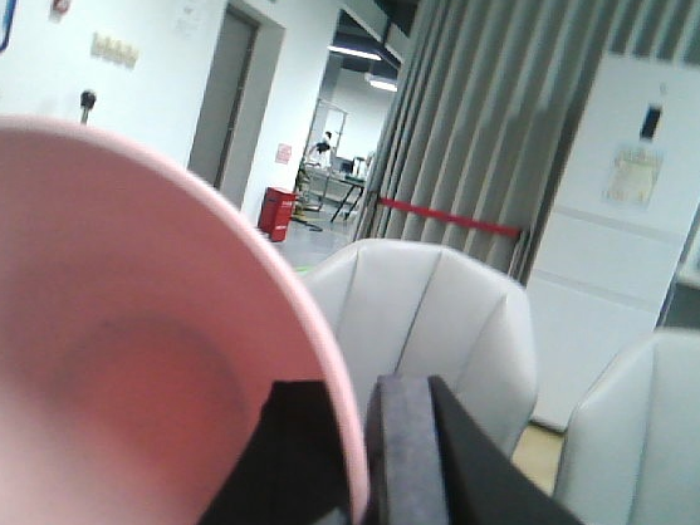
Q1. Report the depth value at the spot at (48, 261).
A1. 148mm.

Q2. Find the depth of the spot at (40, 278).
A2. 151mm.

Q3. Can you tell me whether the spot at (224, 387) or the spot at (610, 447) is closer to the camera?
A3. The spot at (224, 387).

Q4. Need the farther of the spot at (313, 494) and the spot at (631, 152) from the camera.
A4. The spot at (631, 152).

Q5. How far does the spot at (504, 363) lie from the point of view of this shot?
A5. 1015mm.

